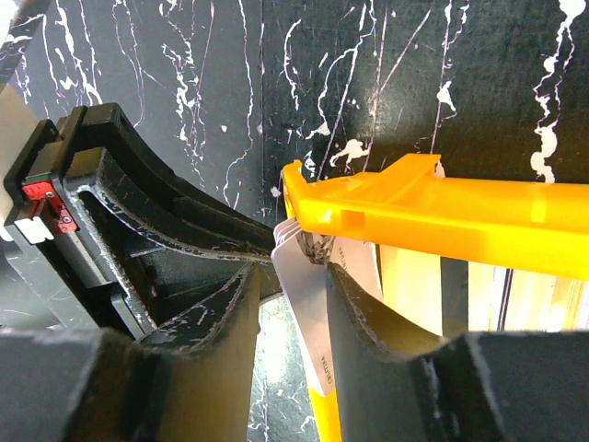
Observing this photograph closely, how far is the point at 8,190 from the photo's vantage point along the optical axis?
0.351 feet

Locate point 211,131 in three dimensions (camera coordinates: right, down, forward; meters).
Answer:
(-0.053, -0.057, 0.218)

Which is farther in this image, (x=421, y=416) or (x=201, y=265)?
(x=201, y=265)

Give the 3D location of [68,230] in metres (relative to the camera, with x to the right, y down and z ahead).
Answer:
(-0.076, 0.002, 0.118)

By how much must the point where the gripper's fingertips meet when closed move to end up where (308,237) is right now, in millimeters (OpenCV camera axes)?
(6, -15, -15)

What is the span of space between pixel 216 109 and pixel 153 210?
3.85 inches

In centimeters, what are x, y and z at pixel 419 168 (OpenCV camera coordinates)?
(4.5, -2.1, 13.5)

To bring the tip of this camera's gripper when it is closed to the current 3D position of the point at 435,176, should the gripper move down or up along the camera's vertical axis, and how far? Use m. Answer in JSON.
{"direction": "up", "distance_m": 0.041}

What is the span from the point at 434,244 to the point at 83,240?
0.11 metres

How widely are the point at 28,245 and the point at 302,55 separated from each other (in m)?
0.14

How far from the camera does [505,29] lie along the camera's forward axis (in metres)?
0.13

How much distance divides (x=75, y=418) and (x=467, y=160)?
155mm

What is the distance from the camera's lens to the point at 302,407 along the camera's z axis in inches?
10.76

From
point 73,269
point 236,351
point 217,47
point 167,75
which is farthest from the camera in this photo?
point 167,75

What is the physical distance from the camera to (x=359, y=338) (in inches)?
2.88

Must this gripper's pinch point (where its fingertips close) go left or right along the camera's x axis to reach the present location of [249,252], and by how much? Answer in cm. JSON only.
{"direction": "left", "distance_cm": 2.0}

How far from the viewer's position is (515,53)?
0.419ft

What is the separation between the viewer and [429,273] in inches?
6.44

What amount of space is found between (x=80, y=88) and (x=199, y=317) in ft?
0.87

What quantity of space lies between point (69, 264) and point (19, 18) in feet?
0.25

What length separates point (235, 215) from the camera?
183mm

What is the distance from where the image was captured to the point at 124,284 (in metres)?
0.13

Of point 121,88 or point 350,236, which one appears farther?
point 121,88

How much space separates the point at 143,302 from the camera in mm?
141

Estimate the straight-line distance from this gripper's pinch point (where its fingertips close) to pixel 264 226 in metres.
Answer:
0.05

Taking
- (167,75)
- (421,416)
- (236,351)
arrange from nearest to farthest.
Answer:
(421,416)
(236,351)
(167,75)
